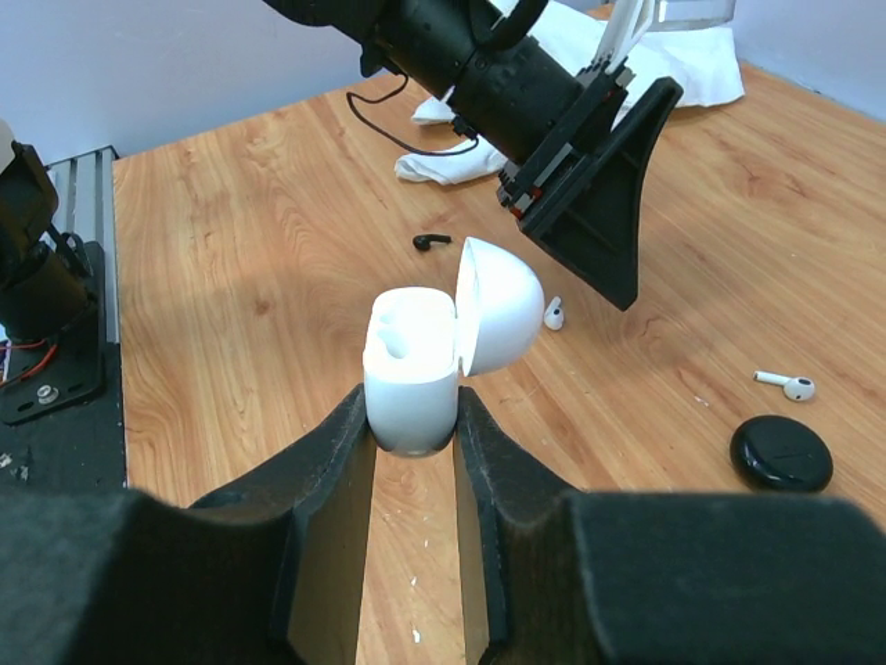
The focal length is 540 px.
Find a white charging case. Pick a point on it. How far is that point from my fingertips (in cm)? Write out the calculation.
Where the fingertips would meet: at (415, 400), depth ≈ 14.9 cm
White charging case: at (422, 333), depth ≈ 11.5 cm
Forward = object depth − fingertip depth = 11.5 − 14.9 = -3.4 cm
Right of the fingertips ≈ 0.3 cm
Down from the fingertips ≈ -1.9 cm
Distance = √(forward² + right² + down²) = √((-3.4)² + 0.3² + (-1.9)²) = 3.9 cm
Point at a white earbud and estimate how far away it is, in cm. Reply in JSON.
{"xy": [798, 387], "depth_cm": 32.3}
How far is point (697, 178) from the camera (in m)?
0.48
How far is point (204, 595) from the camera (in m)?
0.04
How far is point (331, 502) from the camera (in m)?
0.08
